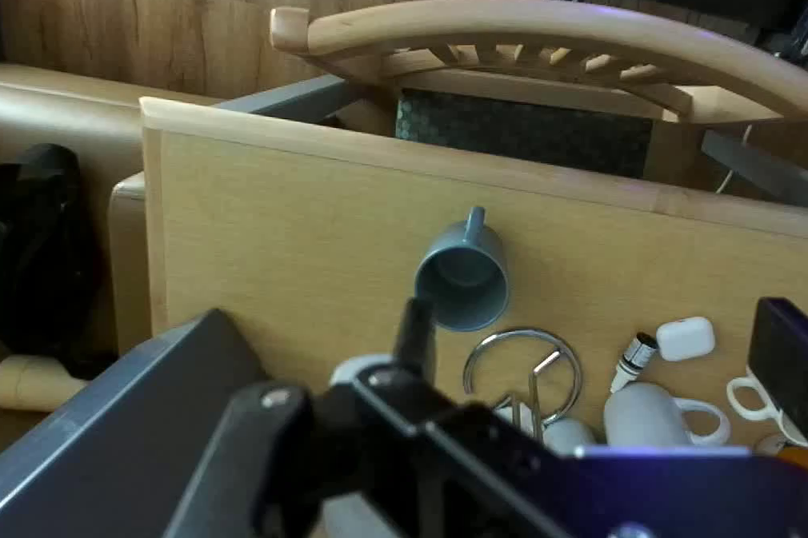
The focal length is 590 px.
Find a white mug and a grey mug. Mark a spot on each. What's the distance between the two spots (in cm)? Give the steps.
White mug: at (650, 415), depth ≈ 60.1 cm
Grey mug: at (462, 276), depth ≈ 62.1 cm
Gap across the image ≈ 23.9 cm
Depth gap = 62.1 − 60.1 = 2.0 cm
Distance = √(gap across the image² + depth gap²) = √(23.9² + 2.0²) = 24.0 cm
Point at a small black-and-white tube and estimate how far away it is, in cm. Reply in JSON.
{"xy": [634, 360], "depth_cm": 62.8}
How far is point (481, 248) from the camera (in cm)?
53.0
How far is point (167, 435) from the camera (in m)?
0.507
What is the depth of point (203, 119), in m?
0.585
